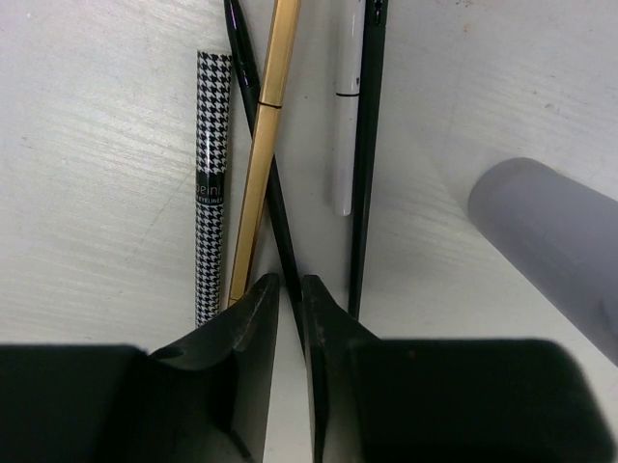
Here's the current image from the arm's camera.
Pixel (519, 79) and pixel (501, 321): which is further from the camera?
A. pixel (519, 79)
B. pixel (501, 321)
B
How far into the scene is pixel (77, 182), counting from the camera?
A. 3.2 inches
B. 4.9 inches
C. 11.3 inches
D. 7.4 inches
B
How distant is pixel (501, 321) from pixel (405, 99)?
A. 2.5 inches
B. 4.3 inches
B
